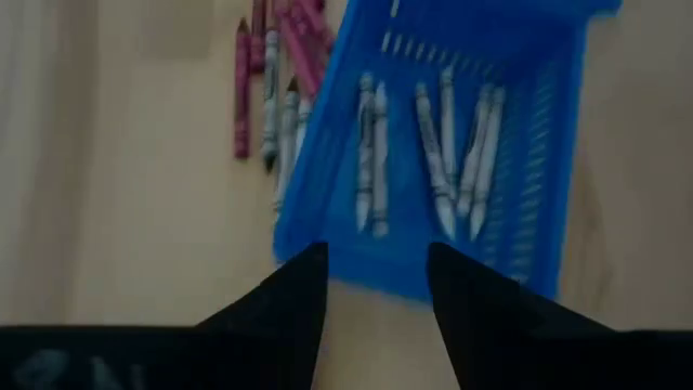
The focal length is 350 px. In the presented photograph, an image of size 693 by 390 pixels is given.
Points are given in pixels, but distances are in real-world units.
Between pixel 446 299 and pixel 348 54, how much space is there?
0.12 m

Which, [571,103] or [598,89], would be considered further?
[598,89]

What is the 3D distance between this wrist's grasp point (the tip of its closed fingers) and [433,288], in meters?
0.02

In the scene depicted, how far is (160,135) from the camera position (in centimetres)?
20.2

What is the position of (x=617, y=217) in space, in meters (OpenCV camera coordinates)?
(0.160, 0.011, 0.206)

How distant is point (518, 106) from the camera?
20.2cm

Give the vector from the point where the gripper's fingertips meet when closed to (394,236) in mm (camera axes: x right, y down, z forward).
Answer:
(15, 2, 83)

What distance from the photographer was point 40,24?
21.4 centimetres

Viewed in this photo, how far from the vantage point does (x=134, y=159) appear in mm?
198

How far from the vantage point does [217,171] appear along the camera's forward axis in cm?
19.9

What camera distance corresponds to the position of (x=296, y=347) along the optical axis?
0.210ft

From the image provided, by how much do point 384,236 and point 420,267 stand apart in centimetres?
2.5

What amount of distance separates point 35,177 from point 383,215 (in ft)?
0.64

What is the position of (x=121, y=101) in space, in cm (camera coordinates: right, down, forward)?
(-13.4, -5.7, 20.5)

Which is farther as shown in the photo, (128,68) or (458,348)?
(128,68)

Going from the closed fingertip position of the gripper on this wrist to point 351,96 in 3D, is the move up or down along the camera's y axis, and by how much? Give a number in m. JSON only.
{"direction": "up", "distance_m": 0.073}

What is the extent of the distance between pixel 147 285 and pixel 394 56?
0.19 meters

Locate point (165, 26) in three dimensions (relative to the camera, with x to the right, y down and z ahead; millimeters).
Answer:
(-115, -108, 218)

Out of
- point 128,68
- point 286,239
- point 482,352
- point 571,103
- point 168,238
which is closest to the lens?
point 482,352

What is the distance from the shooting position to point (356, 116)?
20.3 cm

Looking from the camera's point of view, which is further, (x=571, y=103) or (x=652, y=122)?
(x=652, y=122)

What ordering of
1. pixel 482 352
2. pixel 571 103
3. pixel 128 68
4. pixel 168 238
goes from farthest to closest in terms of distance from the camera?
pixel 128 68 → pixel 168 238 → pixel 571 103 → pixel 482 352

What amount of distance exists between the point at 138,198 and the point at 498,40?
219mm

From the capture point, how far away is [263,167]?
20.1 centimetres

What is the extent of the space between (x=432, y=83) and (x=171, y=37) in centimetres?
16.5

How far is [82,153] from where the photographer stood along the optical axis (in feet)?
0.65

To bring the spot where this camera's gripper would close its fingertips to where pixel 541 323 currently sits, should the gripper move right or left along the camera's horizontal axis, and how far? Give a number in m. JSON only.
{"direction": "right", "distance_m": 0.023}
